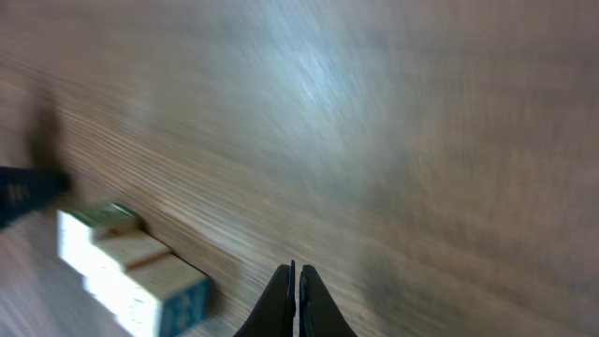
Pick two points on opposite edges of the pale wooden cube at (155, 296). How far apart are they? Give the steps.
True size ≈ 4.2 cm
Edges: (120, 296), (208, 296)
Size in the image = 208 − 120 = 88 px
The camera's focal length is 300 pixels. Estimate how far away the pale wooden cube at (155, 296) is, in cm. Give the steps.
Depth = focal length × true size / size in the image = 300 × 4.2 / 88 = 14.3 cm
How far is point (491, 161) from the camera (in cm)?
9.2
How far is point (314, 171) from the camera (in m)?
0.123
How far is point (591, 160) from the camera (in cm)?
8.1
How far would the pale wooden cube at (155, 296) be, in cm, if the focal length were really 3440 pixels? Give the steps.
Depth = focal length × true size / size in the image = 3440 × 4.2 / 88 = 164.2 cm
